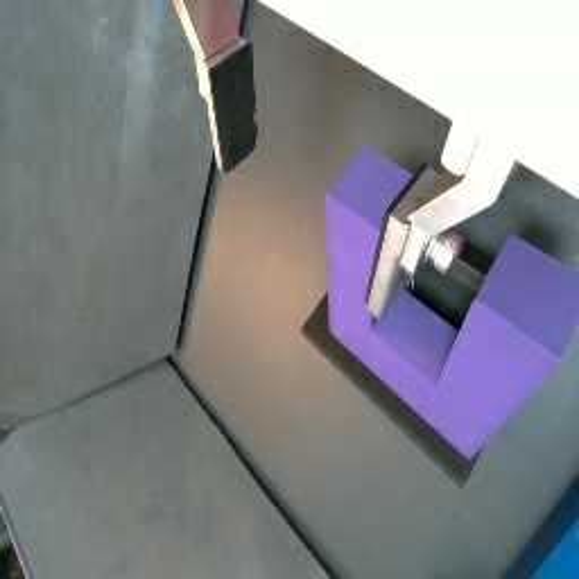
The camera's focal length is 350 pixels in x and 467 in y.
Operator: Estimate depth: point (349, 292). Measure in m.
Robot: 0.19 m
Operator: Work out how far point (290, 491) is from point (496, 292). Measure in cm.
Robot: 25 cm
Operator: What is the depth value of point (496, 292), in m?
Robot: 0.13 m
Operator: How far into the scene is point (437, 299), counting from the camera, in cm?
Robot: 22 cm
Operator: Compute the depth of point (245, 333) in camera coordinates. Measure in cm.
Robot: 33 cm
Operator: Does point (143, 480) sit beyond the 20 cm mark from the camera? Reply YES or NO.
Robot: YES
